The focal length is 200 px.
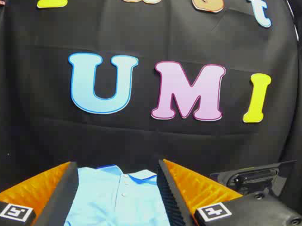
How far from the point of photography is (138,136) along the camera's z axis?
0.92m

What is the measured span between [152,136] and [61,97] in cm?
47.7

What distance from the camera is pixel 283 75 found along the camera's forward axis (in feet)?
3.12

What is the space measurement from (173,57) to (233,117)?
46.2 centimetres

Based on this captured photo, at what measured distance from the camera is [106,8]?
2.664ft

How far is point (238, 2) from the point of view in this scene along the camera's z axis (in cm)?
88.0

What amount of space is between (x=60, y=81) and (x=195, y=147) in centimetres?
75.0

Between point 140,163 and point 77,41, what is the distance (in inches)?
29.28

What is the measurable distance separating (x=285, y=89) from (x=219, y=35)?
54.9 centimetres

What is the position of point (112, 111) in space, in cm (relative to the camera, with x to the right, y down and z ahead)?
(-17.6, -0.9, 88.5)

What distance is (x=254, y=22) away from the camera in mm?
901

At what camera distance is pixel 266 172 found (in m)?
0.52

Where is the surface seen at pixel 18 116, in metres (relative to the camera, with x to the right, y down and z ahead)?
(-0.664, 0.049, 0.834)

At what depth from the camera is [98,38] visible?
0.83 metres

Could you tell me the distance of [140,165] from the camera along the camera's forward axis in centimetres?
93.4

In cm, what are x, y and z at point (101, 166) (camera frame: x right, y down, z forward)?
(-23.4, 31.3, 91.4)

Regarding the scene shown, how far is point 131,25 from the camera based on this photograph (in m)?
0.84

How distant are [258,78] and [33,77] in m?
1.17
